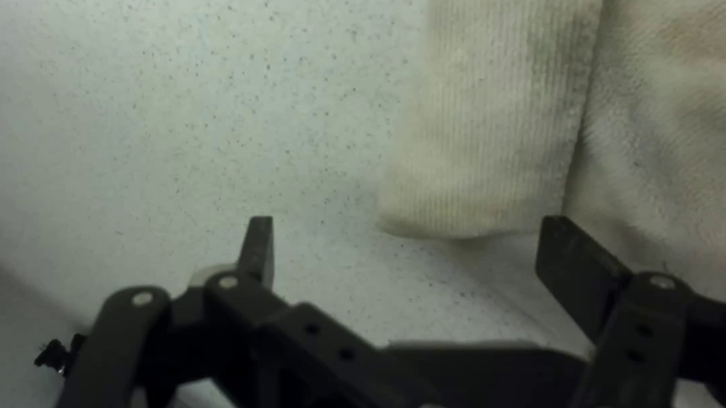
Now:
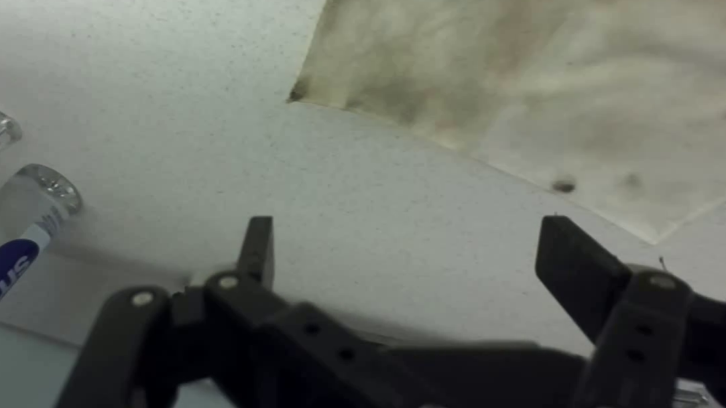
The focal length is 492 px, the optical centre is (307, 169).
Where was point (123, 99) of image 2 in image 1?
[29, 90]
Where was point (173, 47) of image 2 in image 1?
[83, 39]
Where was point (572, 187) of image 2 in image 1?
hidden
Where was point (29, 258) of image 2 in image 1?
out of view
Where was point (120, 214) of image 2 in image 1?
[20, 227]
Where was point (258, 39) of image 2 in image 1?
[174, 49]
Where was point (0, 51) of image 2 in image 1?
out of view
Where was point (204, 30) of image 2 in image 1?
[116, 24]
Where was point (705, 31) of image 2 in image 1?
out of view
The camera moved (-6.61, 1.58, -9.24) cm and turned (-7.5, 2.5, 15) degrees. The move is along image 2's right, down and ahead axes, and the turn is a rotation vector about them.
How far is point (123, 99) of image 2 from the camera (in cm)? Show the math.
In image 1: (29, 90)
Lens distortion: small
With the camera's turn undone = (29, 90) rotated by (7.5, -2.5, -15) degrees = (-26, 102)
Disparity in x = -26 - 123 = -149 px
Pixels from centre = -26 - 307 = -333 px
Depth = (focal length × move right - pixels from centre × move ahead) / disparity = (492 × (-6.61) - (-333) × (-9.24)) / (-149) = (-3252.12 - 3076.92) / (-149) = -6329.04 / (-149) = 42.5 cm
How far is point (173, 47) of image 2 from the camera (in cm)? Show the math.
In image 1: (83, 39)
Lens distortion: small
With the camera's turn undone = (83, 39) rotated by (7.5, -2.5, -15) degrees = (11, 35)
Disparity in x = 11 - 173 = -162 px
Pixels from centre = 11 - 307 = -296 px
Depth = (focal length × move right - pixels from centre × move ahead) / disparity = (492 × (-6.61) - (-296) × (-9.24)) / (-162) = (-3252.12 - 2735.04) / (-162) = -5987.16 / (-162) = 37.0 cm
